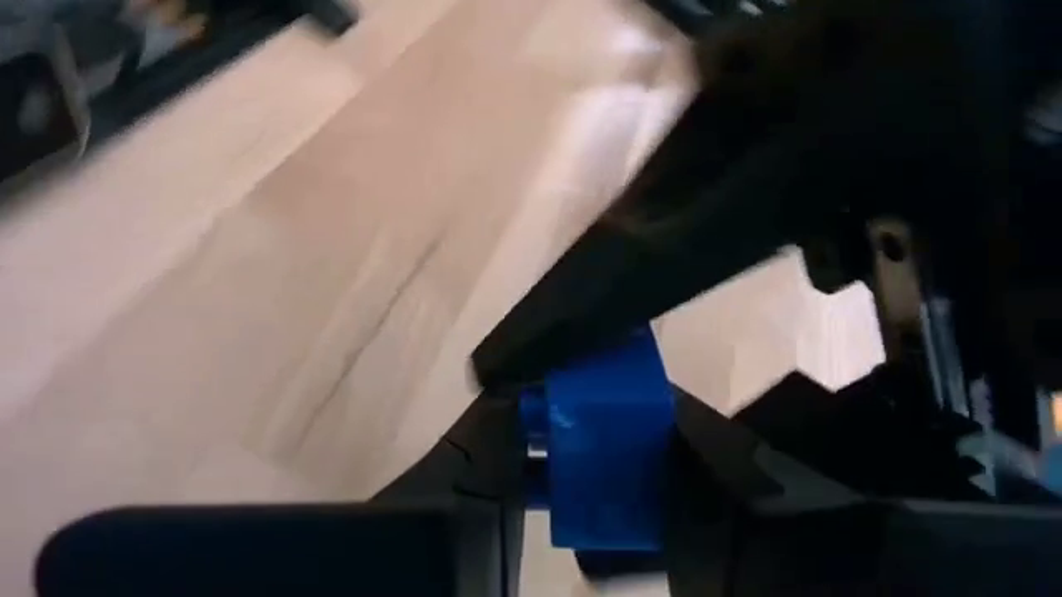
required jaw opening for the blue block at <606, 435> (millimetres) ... 19
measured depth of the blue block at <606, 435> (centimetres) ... 8
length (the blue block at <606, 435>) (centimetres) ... 3
